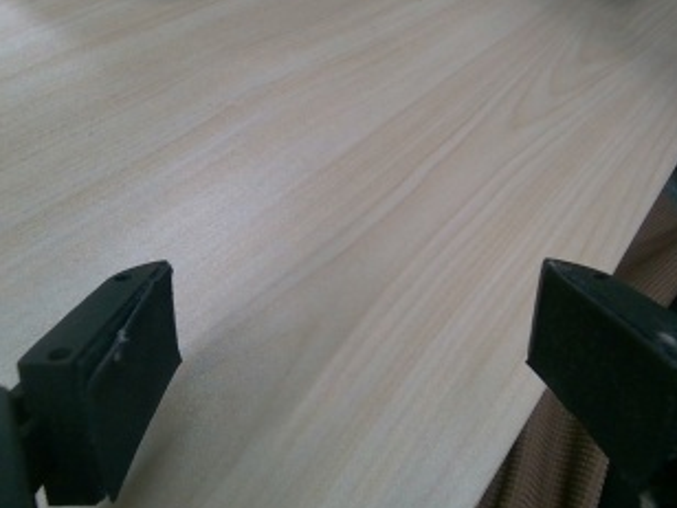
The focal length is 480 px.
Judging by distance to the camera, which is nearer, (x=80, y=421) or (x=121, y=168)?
(x=80, y=421)

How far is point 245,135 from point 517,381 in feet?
0.417

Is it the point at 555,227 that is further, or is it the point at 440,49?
the point at 440,49

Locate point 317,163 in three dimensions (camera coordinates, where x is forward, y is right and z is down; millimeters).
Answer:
(173, -8, -33)

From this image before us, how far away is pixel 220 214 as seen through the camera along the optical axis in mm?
151

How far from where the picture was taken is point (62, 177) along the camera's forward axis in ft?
0.449

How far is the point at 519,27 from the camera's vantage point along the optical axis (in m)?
0.260

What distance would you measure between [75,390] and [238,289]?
8.3 centimetres

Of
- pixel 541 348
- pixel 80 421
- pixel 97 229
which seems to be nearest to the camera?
pixel 80 421

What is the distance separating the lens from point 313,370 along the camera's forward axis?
0.141m

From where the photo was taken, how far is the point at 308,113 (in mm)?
182

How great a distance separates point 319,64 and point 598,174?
5.49 inches

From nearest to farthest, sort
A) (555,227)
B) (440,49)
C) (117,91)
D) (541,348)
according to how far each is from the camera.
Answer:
(541,348)
(117,91)
(555,227)
(440,49)

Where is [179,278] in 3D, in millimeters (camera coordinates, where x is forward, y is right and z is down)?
(138, -47, 7)

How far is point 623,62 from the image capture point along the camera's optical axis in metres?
0.283

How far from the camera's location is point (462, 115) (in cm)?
21.3

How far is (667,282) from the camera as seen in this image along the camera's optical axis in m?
0.280

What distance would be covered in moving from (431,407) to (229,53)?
0.146 m

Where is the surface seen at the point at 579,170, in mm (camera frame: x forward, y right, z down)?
(226, 110, -38)

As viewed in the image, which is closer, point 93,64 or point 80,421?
point 80,421

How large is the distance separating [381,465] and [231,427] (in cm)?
4.4

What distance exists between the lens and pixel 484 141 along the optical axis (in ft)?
0.691

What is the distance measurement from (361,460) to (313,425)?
0.056ft
